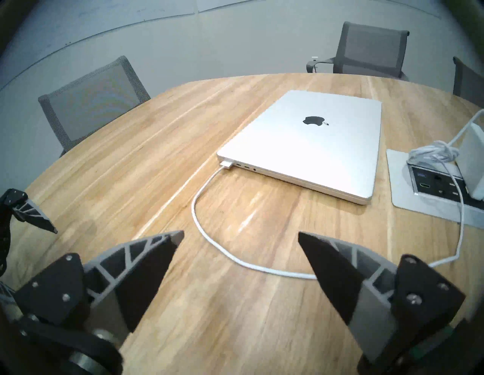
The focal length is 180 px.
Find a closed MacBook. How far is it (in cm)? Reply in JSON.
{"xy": [314, 146], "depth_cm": 26.7}
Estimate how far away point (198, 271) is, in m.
0.175
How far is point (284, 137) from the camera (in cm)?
29.4
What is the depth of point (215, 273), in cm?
17.2
